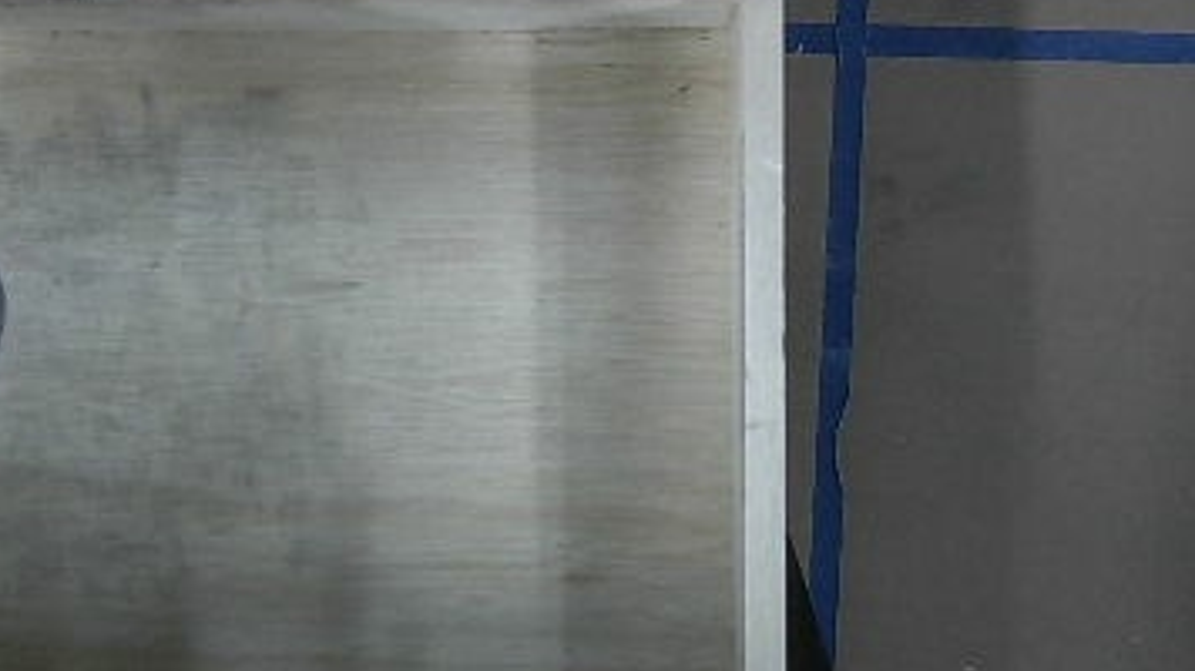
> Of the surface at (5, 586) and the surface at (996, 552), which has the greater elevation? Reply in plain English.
It's the surface at (5, 586).
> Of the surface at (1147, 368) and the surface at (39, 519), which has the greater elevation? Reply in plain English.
The surface at (39, 519) is higher.
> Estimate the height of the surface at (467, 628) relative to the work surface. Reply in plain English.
It's 124mm up.
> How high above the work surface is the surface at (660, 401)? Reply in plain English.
Its height is 119mm.
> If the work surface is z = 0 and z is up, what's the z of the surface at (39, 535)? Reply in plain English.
Its height is 120mm.
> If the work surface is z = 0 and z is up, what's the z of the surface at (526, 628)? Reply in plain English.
Its height is 124mm.
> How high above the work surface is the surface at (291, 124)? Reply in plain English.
It's 111mm up.
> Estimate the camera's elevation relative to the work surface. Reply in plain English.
The camera is at 514mm.
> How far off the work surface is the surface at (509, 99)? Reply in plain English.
It's 112mm up.
